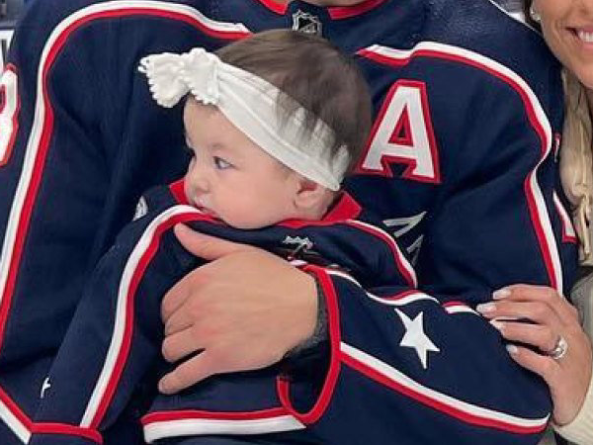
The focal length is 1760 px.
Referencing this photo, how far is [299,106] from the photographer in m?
1.43

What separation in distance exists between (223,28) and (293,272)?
24 cm

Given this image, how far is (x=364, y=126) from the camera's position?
1.46 metres

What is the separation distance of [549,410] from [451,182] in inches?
8.1

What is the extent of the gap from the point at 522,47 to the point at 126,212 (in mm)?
371

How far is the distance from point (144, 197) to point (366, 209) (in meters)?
0.19

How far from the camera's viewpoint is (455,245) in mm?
1463

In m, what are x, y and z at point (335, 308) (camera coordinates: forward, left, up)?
(1.38, -0.03, -0.07)

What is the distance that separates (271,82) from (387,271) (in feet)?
0.60

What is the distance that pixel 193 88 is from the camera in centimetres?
141

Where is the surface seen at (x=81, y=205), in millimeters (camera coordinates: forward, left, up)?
(1471, 177, 15)

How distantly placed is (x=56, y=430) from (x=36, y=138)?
0.24m

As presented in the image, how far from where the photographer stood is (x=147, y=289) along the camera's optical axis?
56.3 inches

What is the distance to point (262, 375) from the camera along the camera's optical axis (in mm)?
1430

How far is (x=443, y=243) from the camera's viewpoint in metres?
1.47

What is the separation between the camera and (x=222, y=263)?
4.61 ft

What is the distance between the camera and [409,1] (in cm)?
154

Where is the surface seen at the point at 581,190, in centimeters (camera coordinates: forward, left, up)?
(156, -25, 3)
